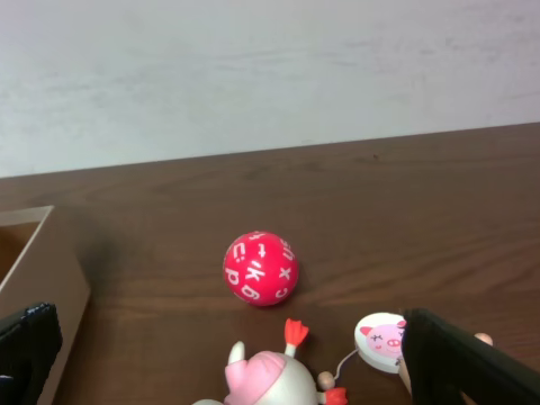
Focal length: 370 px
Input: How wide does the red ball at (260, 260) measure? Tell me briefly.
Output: 59mm or so.
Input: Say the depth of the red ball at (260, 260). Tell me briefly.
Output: About 284mm from the camera.
